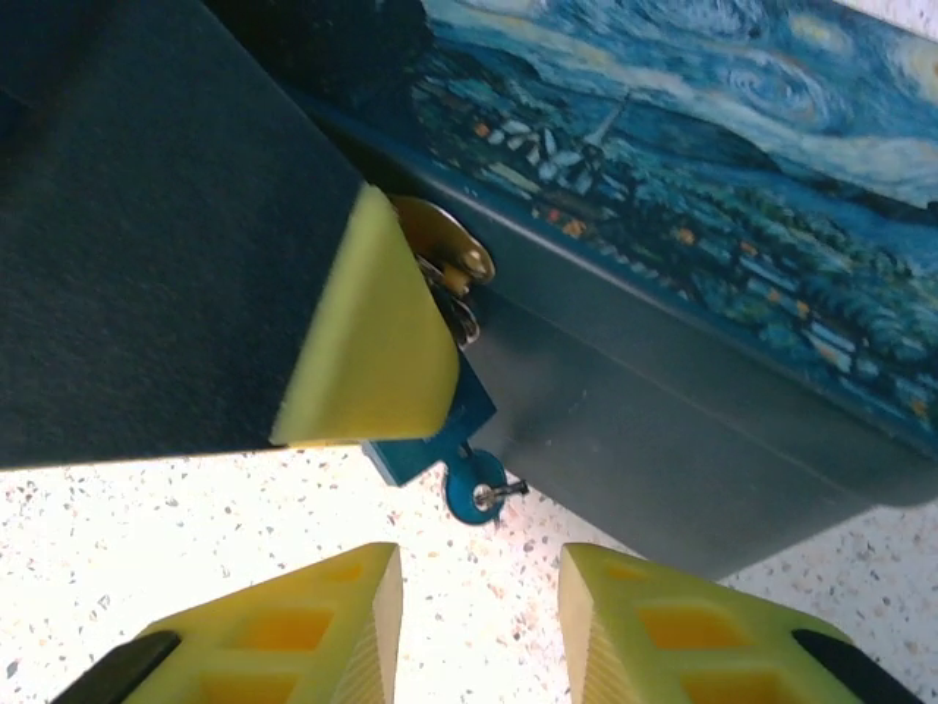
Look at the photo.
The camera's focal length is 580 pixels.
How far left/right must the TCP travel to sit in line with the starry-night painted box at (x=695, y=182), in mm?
Right by 33mm
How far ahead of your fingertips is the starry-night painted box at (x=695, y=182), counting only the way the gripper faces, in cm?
2.3cm
